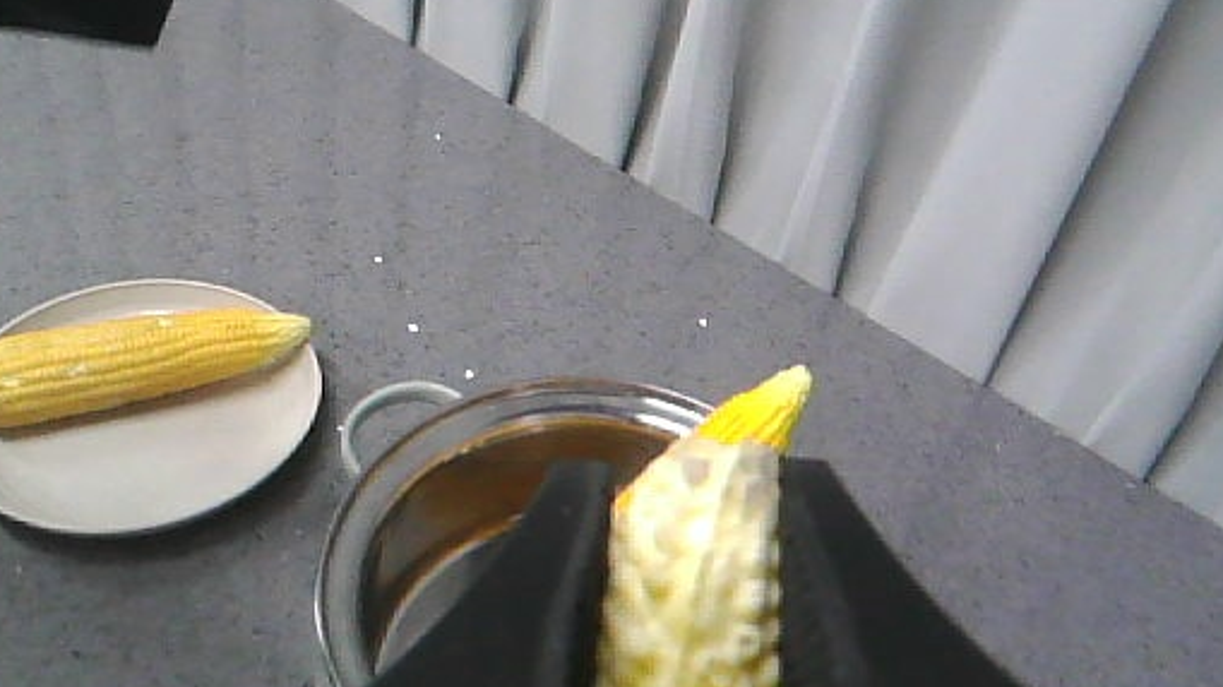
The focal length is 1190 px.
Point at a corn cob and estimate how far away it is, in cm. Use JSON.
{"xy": [61, 373], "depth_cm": 65.4}
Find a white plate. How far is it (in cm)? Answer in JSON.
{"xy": [142, 469], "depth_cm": 66.0}
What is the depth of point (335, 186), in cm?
89.6
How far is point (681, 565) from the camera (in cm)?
9.8
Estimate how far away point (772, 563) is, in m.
0.097
